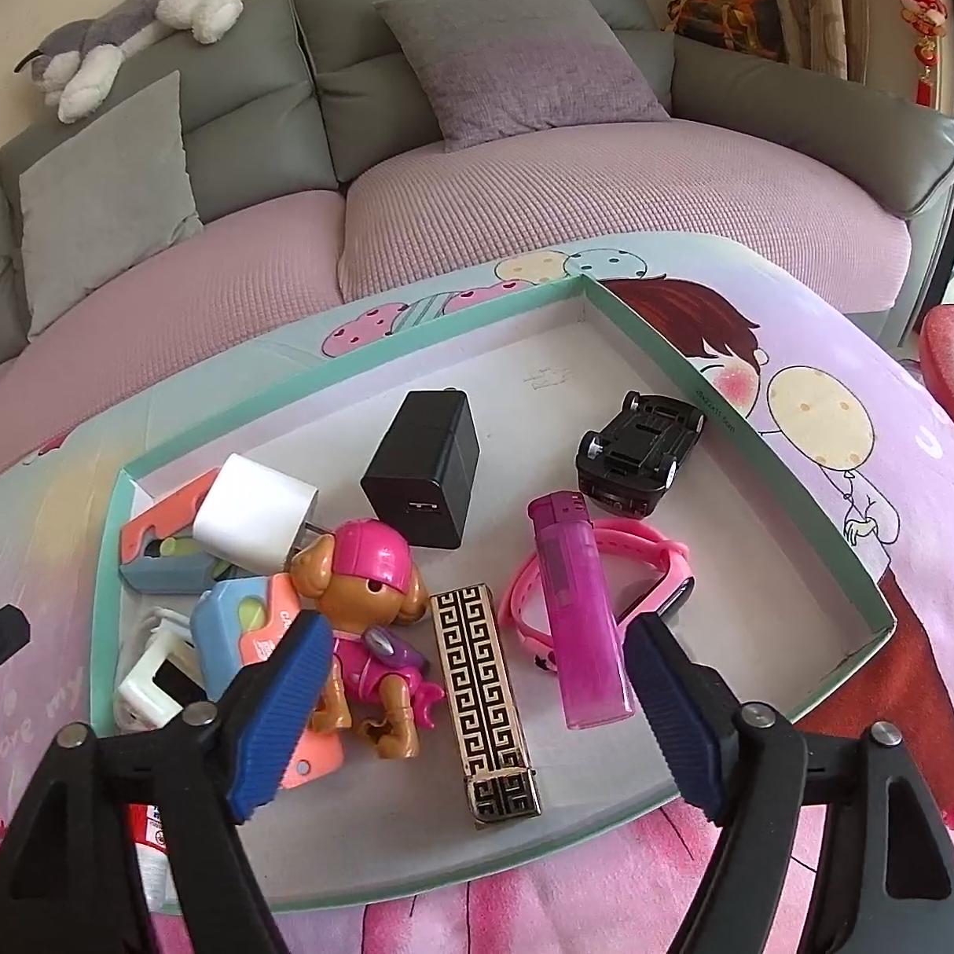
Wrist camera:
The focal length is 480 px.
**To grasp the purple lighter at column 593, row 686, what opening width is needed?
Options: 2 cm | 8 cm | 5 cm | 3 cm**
2 cm

